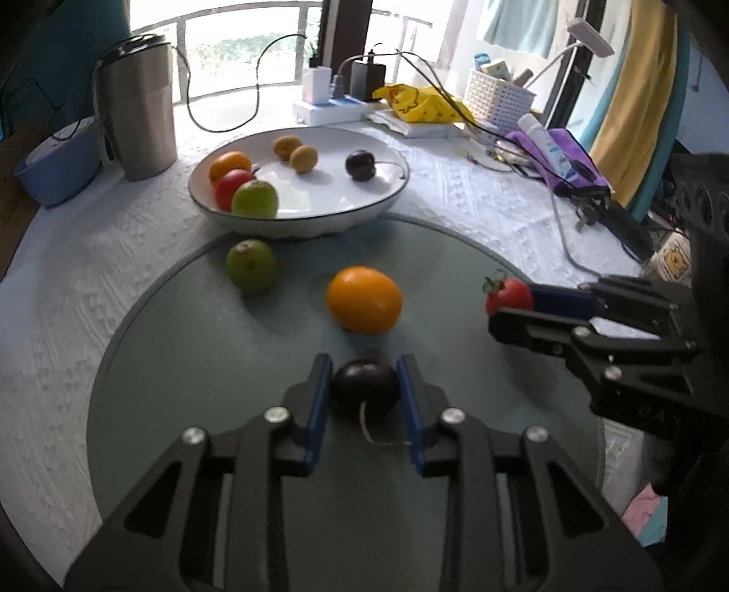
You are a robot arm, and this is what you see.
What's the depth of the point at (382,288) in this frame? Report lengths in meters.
About 0.129 meters.
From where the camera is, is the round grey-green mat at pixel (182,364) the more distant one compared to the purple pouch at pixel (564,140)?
No.
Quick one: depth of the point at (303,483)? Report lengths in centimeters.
About 9.5 centimeters.
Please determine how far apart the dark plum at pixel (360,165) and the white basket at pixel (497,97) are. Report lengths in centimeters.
About 32.4 centimeters.
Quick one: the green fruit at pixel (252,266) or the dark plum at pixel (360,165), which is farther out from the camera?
The dark plum.
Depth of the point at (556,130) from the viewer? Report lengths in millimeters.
About 380 millimeters.
